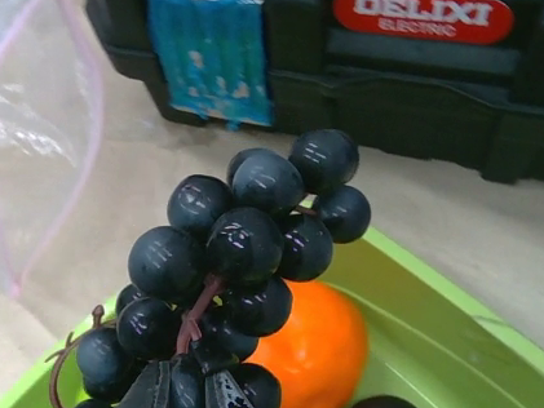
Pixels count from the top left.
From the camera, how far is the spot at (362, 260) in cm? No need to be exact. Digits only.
30
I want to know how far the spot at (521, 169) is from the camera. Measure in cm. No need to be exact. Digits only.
36
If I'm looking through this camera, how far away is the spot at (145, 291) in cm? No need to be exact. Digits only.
13
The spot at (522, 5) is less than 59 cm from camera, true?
Yep.
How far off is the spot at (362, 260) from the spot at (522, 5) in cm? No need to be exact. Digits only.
14
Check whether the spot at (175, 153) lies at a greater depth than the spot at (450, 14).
Yep.
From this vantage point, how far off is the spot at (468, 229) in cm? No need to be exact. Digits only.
37
